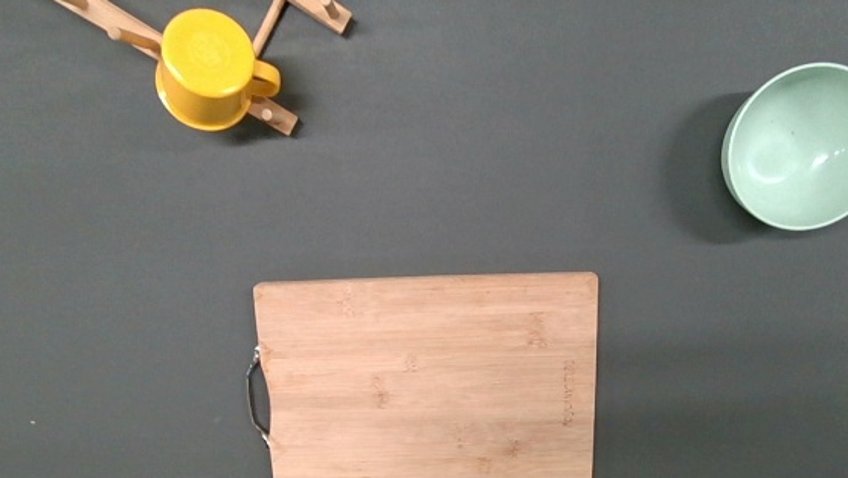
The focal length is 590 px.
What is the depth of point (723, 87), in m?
0.53
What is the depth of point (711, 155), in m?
0.55
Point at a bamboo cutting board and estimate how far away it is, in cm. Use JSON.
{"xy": [435, 388], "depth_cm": 58.9}
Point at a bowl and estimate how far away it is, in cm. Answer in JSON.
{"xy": [807, 147], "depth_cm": 53.2}
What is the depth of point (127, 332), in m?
0.60
